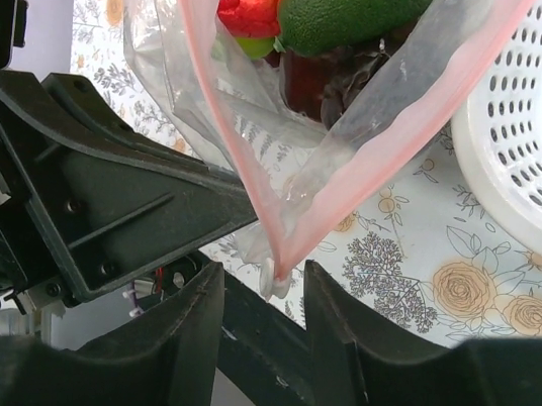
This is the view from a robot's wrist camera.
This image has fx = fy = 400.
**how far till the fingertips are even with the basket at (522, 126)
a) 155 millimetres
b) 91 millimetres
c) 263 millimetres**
b

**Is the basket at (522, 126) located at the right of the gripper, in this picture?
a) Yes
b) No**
a

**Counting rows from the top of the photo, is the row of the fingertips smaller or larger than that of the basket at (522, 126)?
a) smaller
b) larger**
b

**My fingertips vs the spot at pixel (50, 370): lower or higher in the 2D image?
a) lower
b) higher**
b

